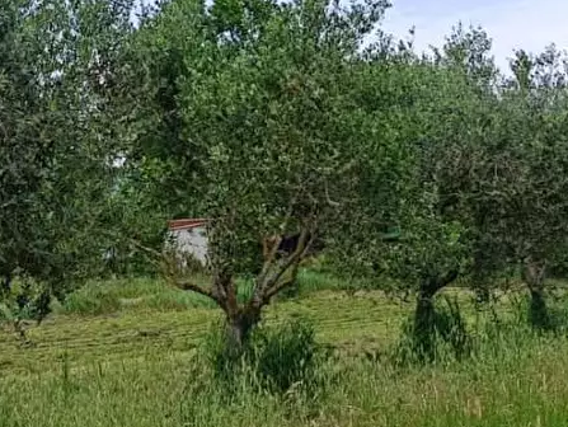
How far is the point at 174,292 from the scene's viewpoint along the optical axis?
3169cm

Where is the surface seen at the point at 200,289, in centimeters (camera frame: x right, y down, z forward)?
(-106, 95, 1428)

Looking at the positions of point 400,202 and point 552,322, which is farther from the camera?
point 552,322

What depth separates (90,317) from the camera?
28.9m

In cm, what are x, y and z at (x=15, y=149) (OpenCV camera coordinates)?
(-198, -47, 831)

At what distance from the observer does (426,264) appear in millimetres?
14462

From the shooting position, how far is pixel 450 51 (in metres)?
18.3

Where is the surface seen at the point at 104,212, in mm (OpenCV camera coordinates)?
(-1678, -6, 10565)

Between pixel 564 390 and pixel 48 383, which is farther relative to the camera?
pixel 48 383

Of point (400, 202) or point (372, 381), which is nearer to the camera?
point (372, 381)

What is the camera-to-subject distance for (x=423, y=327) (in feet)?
52.0

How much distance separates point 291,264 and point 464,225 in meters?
3.32

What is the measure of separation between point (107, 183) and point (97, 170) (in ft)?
1.44

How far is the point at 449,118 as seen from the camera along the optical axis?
1584 centimetres

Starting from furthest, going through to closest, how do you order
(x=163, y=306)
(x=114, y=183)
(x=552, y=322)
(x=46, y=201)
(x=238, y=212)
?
(x=163, y=306), (x=552, y=322), (x=238, y=212), (x=114, y=183), (x=46, y=201)

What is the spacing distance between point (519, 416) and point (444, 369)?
274cm

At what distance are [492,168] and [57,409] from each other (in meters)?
8.84

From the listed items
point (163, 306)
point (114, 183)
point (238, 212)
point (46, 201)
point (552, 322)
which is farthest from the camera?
point (163, 306)

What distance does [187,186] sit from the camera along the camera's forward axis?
14049 millimetres

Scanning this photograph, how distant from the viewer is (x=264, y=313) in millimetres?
25134

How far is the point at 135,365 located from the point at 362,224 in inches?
140

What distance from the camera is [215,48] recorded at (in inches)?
542

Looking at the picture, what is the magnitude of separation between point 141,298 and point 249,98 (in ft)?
63.4
